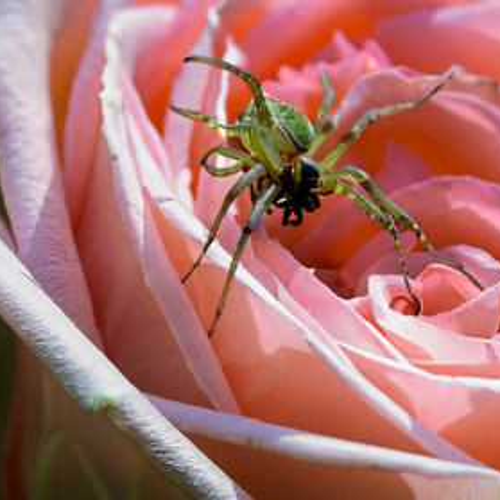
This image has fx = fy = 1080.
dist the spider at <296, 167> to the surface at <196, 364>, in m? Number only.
0.022
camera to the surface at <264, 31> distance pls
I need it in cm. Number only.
9.0
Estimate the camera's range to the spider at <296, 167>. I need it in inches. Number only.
3.3
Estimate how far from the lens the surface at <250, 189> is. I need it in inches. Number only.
3.3
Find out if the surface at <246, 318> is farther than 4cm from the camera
yes
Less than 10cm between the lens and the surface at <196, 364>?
yes
